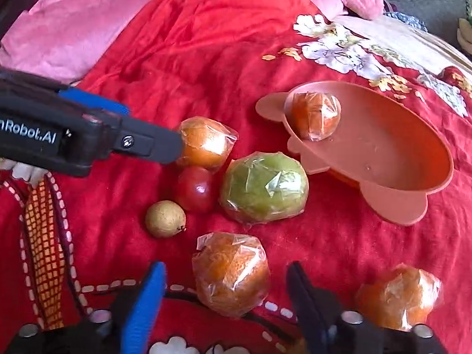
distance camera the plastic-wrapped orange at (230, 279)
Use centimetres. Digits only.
10.3
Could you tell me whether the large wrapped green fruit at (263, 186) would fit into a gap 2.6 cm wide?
No
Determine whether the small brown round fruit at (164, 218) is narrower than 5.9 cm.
Yes
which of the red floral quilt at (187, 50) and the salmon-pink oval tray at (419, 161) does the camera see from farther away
red floral quilt
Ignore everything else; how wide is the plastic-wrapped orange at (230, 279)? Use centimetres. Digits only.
3.3
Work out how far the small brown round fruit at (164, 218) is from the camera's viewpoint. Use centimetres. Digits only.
14.4
